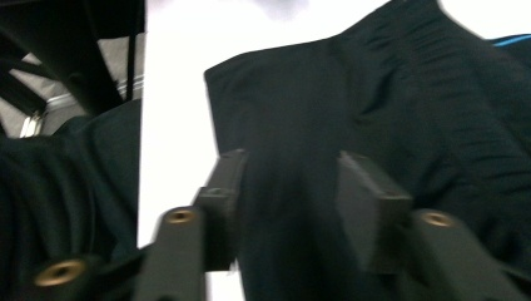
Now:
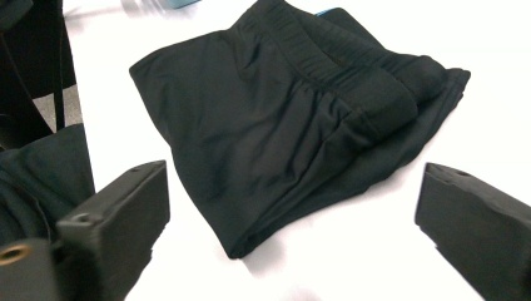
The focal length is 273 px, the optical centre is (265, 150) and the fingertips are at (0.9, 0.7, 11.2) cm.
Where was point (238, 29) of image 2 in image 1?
[359, 43]
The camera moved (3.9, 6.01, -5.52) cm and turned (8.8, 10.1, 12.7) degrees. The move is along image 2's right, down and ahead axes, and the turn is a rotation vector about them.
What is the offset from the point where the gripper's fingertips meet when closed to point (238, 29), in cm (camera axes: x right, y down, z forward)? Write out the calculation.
Same point in image 1: (359, 43)
Lens distortion: small
Corrected for the turn = (359, 43) rotated by (-8.8, -10.1, -12.7) degrees = (286, 80)
Disparity in y = 80 - 29 = 51 px
Pixels from centre = 80 - 150 = -70 px
Depth = (focal length × move down - pixels from centre × move ahead) / disparity = (273 × 6.01 - (-70) × (-5.52)) / 51 = (1640.73 - 386.4) / 51 = 1254.33 / 51 = 24.6 cm
Right of the camera = (x - centre x) × depth / focal length = (238 - 265) × 24.6 / 273 = -2.4 cm
Down from the camera = (y - centre y) × depth / focal length = (29 - 150) × 24.6 / 273 = -10.9 cm
Offset = (right, down, depth) - fingertips = (-2.4, -10.9, 24.6) - (0.9, 0.7, 11.2) = (-3.3, -11.6, 13.4) cm
Would the fingertips close on that exact spot? no
